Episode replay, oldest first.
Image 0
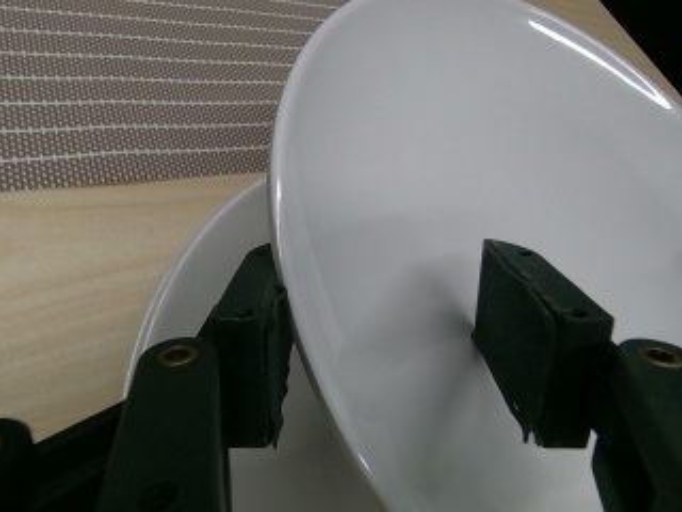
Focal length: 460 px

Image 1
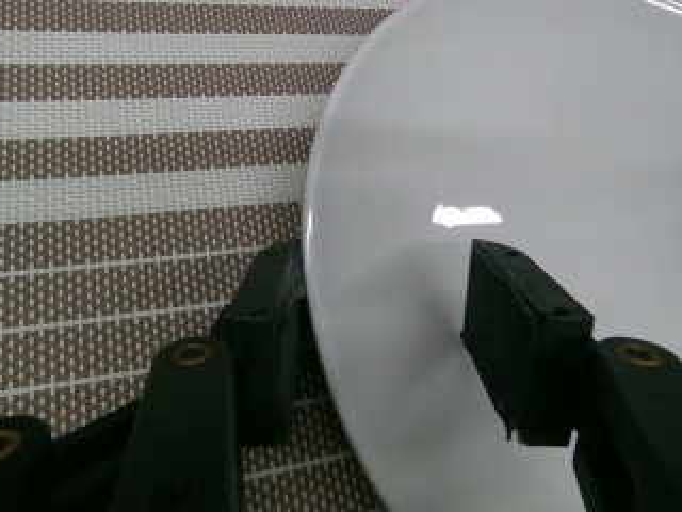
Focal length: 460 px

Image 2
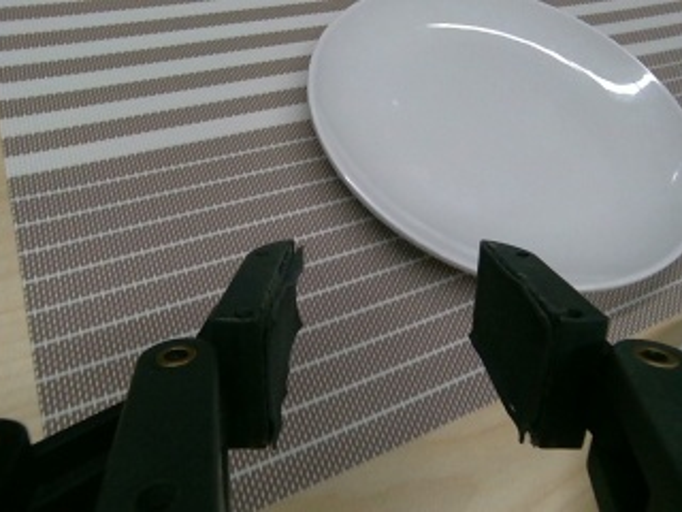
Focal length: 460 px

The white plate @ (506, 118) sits 24.6 centimetres from the camera.
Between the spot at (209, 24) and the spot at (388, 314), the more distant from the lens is the spot at (209, 24).
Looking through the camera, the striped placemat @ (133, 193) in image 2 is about 19.4 centimetres away.
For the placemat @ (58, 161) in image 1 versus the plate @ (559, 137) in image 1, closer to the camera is the placemat.
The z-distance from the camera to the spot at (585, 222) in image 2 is 21.5 centimetres.
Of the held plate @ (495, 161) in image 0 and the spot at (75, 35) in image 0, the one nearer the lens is the held plate @ (495, 161) in image 0.
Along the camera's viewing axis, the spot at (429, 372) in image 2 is 17.4 centimetres out.
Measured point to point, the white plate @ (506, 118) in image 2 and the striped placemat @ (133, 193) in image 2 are 18.9 centimetres apart.
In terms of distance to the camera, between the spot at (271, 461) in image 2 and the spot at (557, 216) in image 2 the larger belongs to the spot at (557, 216) in image 2.
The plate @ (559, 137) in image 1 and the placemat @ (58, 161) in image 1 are 14.0 centimetres apart.
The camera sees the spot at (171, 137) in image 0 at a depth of 18.3 centimetres.
